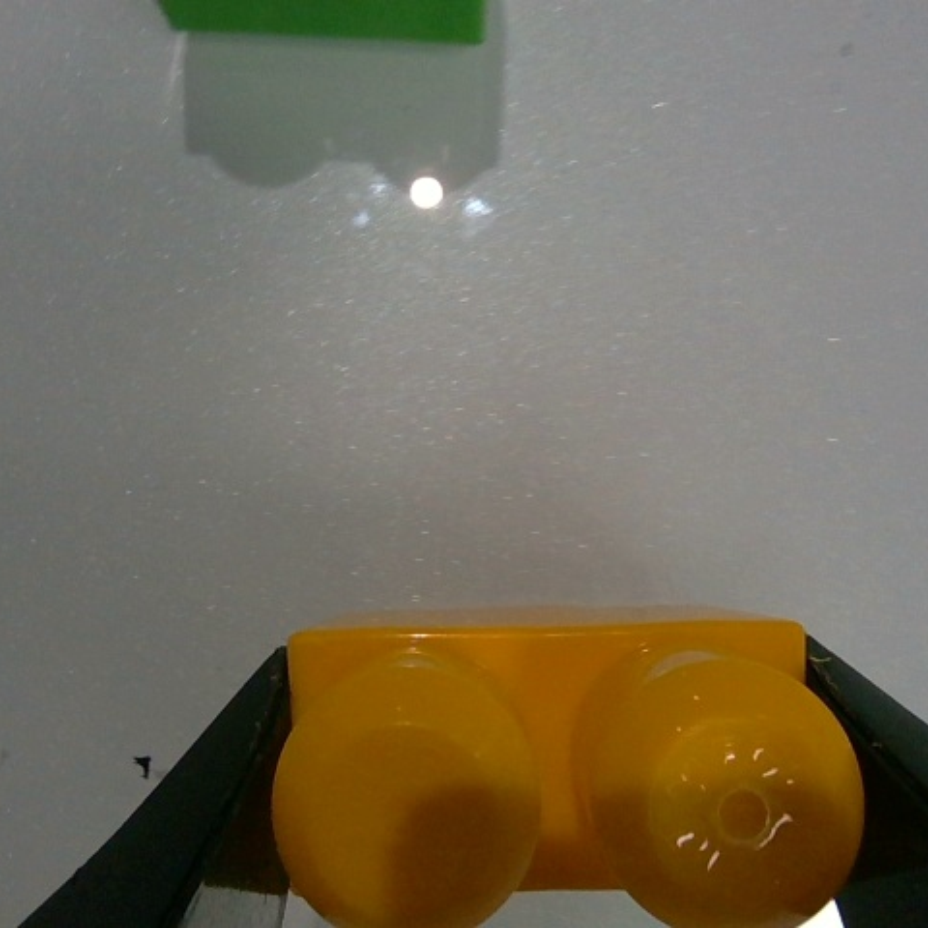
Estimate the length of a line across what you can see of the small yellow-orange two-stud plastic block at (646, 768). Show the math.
True span ≈ 5.5 cm
Opposite edges: (279, 768), (857, 768)
Span in the image = 857 - 279 = 578 px
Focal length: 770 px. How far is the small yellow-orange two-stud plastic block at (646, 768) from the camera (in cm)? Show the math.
Depth = focal length · true span / span in the image = 770 · 5.5 / 578 = 7.3 cm
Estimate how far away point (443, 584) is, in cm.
15.1
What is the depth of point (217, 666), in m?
0.151
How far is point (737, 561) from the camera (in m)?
0.152
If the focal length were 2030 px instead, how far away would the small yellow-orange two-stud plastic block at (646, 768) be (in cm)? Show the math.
Depth = focal length · true span / span in the image = 2030 · 5.5 / 578 = 19.3 cm
